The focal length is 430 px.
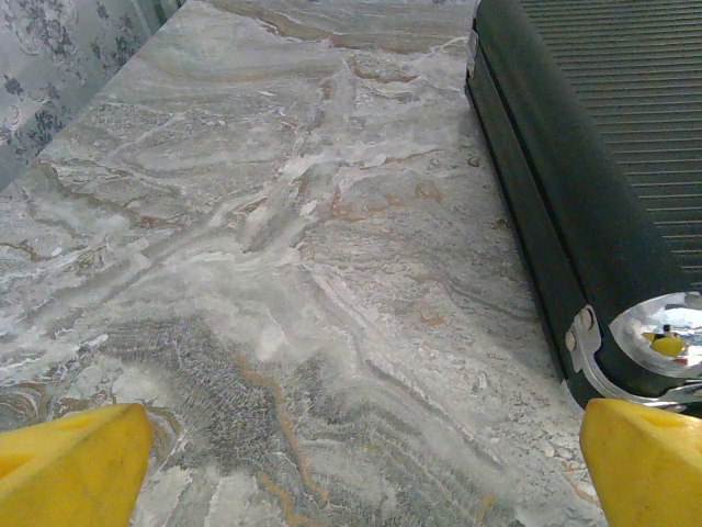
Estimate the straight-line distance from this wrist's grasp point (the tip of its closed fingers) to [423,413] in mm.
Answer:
66

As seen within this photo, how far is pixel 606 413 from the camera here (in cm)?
8.4

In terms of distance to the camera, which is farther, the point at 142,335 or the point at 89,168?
the point at 89,168

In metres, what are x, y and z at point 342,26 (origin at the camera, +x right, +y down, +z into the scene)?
(-0.011, -0.187, 0.337)

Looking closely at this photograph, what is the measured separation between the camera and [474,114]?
0.248 m

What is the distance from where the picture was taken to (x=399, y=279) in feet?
0.616

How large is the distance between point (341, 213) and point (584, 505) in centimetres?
15.1

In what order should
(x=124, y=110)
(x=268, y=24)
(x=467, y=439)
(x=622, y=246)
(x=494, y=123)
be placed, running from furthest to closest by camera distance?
(x=268, y=24) > (x=124, y=110) > (x=494, y=123) > (x=467, y=439) > (x=622, y=246)

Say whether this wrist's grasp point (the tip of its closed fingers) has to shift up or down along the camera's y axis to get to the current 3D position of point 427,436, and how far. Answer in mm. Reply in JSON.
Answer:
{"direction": "down", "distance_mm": 24}

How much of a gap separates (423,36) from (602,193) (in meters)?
0.246

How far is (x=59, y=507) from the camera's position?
6.8 cm

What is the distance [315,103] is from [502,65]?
12.4 cm

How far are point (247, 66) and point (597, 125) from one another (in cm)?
25.1

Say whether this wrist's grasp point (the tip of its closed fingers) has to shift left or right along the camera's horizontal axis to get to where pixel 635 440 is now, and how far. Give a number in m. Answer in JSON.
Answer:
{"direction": "right", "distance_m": 0.049}

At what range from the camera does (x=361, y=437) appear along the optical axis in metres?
0.149

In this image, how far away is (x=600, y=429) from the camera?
8.6 cm

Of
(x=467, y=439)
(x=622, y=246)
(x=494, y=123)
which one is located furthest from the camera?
(x=494, y=123)

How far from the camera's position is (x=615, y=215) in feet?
0.389

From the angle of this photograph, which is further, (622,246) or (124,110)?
(124,110)

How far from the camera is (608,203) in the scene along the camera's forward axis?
122 mm

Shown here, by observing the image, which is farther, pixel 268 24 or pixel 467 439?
pixel 268 24

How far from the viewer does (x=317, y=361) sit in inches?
6.57

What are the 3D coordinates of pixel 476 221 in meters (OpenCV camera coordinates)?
(0.057, -0.021, 0.206)

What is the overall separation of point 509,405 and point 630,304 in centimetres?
6.1

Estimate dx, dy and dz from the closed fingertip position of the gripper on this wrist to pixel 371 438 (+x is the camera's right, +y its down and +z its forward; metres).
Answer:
(0.004, 0.025, 0.055)

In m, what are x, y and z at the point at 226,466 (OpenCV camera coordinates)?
(-0.044, 0.069, 0.145)

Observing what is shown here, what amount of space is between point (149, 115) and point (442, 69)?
19.6cm
